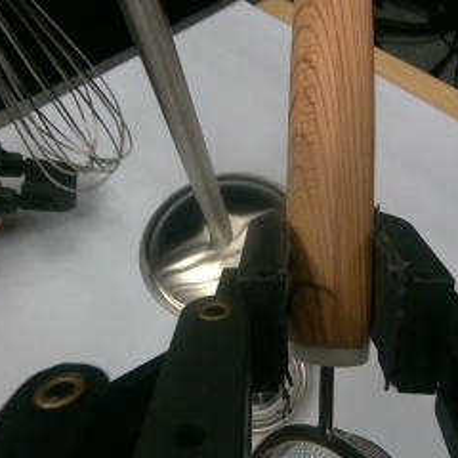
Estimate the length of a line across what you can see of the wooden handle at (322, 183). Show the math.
Actual size ~ 2.1 cm
Edges: (287, 183), (373, 183)
Size in the image = 373 - 287 = 86 px
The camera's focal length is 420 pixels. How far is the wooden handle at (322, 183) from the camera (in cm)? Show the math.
Distance from the camera = focal length * actual size / size in the image = 420 * 2.1 / 86 = 10.3 cm
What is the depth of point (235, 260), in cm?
34.2
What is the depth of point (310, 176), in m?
0.097
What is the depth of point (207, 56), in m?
0.502
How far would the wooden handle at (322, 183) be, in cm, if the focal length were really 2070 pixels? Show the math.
Distance from the camera = focal length * actual size / size in the image = 2070 * 2.1 / 86 = 50.5 cm
